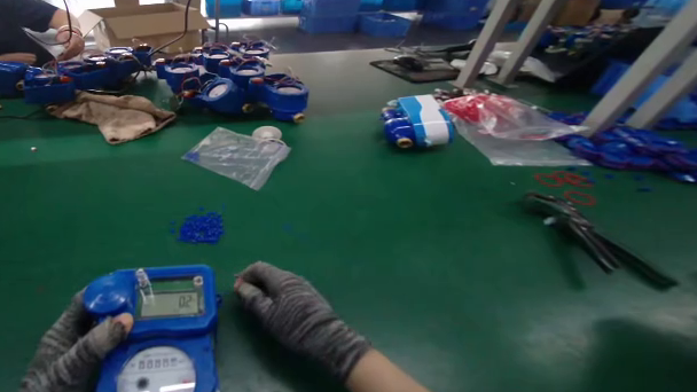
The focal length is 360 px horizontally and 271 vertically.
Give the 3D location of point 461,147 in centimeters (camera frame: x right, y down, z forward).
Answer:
(22.4, -14.4, 87.1)

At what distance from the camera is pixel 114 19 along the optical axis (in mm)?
1990

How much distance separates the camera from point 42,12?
755 mm

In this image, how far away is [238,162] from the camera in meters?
0.620

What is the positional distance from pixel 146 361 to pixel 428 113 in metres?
0.693

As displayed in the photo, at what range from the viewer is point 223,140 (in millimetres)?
653

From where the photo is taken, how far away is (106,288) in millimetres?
292

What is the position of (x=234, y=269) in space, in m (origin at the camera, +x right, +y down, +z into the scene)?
(-0.143, 0.125, 0.481)

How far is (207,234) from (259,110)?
412mm

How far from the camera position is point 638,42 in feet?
3.838

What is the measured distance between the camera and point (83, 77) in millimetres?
664

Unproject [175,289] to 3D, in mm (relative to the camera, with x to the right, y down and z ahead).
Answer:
(-155, 116, 335)

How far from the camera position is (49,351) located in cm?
26.4

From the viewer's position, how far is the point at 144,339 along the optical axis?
29.6 centimetres
